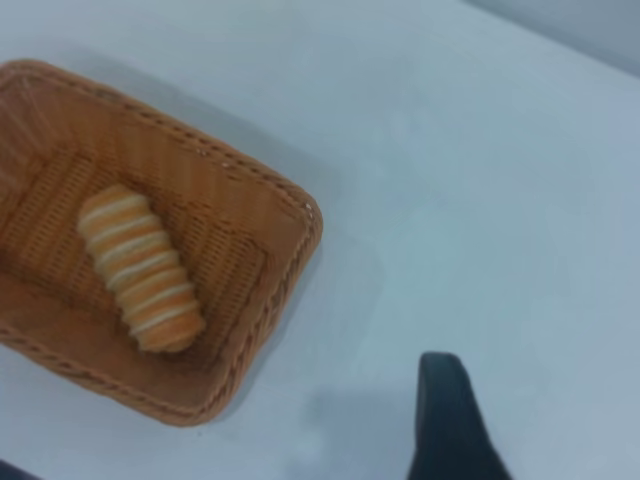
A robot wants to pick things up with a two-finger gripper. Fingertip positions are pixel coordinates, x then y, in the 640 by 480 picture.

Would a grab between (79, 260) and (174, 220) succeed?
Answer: Yes

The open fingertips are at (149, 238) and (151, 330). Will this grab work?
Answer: No

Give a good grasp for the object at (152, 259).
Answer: [[97, 295], [189, 248]]

